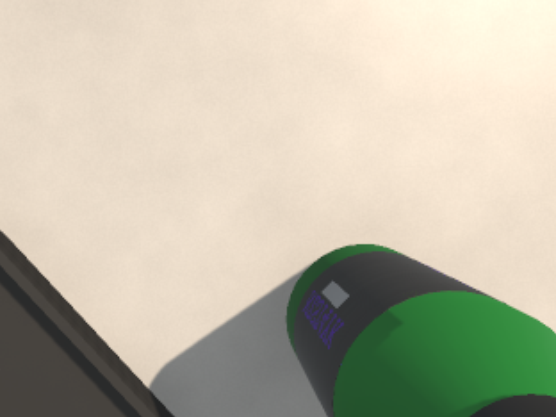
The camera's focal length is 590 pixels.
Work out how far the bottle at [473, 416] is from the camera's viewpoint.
4.0 inches
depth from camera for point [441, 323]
4.7 inches
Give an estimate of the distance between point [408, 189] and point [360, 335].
3.1 inches
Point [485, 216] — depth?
8.0 inches
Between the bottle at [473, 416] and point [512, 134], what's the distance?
4.8 inches
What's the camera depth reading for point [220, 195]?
7.5 inches
